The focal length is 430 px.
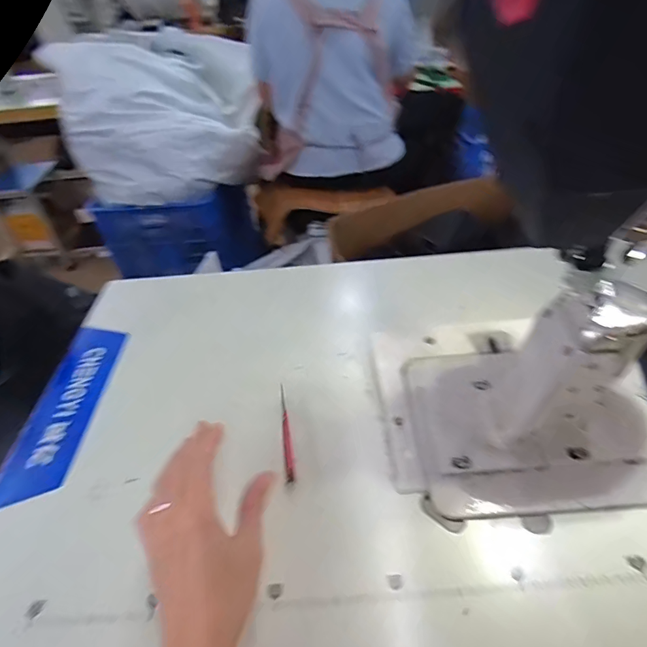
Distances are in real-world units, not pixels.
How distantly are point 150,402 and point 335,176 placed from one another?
0.937 metres

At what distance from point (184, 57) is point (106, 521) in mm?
1469

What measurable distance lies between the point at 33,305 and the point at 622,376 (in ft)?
2.455

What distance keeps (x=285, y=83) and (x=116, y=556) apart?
1.069 m

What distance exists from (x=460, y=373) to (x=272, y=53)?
0.939 metres

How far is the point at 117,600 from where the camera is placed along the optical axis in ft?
1.156

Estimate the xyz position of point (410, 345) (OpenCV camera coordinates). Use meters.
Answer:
(0.106, 0.027, 0.520)

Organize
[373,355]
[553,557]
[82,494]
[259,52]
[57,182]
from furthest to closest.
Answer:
[57,182], [259,52], [373,355], [82,494], [553,557]

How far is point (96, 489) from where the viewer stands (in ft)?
1.400

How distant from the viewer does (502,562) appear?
14.01 inches

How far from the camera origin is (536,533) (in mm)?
372

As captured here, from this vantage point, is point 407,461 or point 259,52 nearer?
point 407,461

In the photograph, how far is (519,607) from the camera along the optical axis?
1.088 feet

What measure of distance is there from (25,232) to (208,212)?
1.033m

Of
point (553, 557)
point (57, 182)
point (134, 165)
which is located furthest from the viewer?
point (57, 182)

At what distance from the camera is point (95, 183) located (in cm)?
127.1

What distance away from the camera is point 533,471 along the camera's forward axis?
0.404 m

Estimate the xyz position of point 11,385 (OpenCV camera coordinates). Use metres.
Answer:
(-0.430, 0.085, 0.586)

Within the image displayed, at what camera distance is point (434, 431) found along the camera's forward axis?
1.442 ft

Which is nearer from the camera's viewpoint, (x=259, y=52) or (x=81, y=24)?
(x=259, y=52)

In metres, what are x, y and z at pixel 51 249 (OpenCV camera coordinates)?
(-1.218, -0.333, 1.908)

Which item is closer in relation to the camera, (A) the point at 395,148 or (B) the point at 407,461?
(B) the point at 407,461

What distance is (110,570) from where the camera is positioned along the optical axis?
371 millimetres
